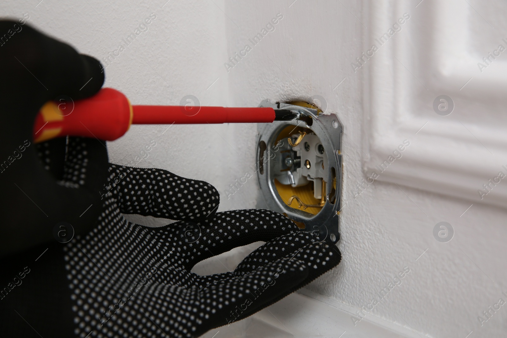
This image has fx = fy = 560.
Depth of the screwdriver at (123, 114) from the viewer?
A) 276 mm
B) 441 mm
A

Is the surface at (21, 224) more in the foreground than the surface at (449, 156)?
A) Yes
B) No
A

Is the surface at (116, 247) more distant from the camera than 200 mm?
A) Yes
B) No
A

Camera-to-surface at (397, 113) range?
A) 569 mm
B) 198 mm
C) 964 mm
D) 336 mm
D

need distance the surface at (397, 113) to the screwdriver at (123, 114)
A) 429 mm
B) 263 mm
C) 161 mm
C

